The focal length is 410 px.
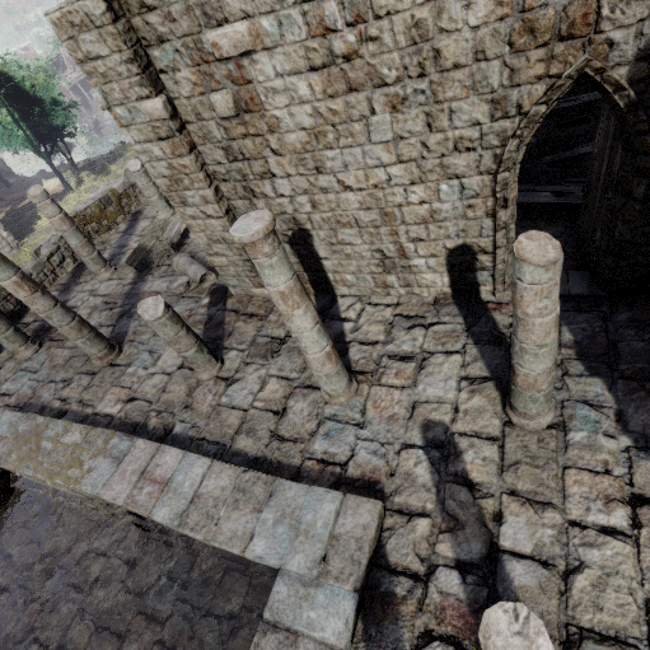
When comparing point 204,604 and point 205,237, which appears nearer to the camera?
point 204,604

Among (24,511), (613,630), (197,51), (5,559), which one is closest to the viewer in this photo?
(613,630)

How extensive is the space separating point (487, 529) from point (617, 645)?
1.75 meters

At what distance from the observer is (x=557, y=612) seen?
467 cm

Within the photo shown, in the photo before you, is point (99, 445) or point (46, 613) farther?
point (99, 445)

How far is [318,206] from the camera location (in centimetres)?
844

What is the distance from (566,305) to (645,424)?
2.67 meters

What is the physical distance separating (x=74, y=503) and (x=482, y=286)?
31.6 feet

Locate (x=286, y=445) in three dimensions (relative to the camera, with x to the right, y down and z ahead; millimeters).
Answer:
(-685, 2270, 7609)

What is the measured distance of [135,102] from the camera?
767 centimetres

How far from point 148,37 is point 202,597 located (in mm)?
9142

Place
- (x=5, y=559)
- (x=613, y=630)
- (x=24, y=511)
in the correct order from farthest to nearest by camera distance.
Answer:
(x=24, y=511), (x=5, y=559), (x=613, y=630)

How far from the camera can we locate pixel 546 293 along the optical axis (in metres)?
4.41

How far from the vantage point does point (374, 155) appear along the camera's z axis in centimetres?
721

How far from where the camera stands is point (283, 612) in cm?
542

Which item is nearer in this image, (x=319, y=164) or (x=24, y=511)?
(x=319, y=164)

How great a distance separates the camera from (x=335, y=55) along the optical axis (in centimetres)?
627

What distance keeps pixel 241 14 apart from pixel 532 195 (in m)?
7.44

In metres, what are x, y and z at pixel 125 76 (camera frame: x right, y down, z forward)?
(-3.39, -4.24, 7.34)

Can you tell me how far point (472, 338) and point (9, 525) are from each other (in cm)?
1036

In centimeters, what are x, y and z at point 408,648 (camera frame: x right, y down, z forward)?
(107, 406, 494)

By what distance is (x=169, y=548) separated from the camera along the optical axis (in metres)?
7.25

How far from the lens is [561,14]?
4941mm
